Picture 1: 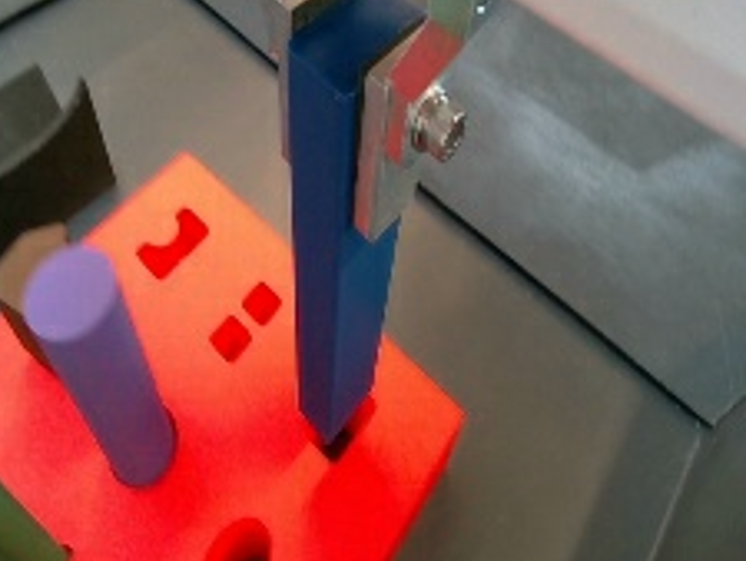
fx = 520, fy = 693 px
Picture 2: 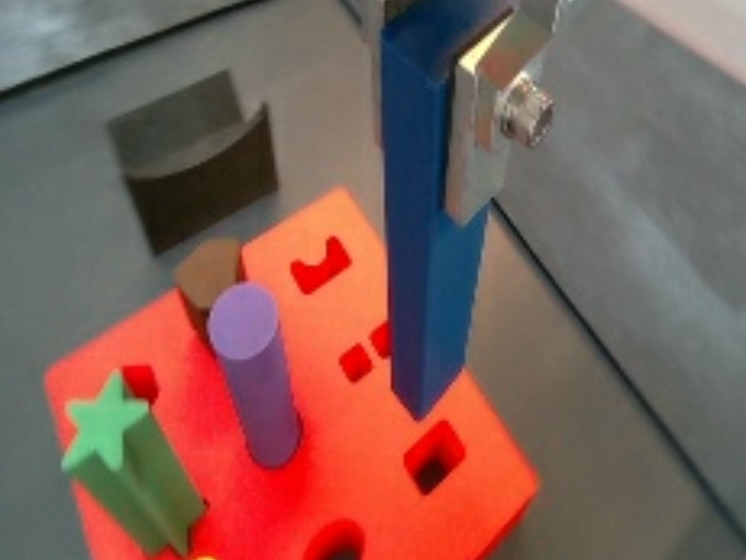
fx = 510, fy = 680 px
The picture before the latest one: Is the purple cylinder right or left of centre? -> Left
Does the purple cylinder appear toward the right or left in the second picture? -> Left
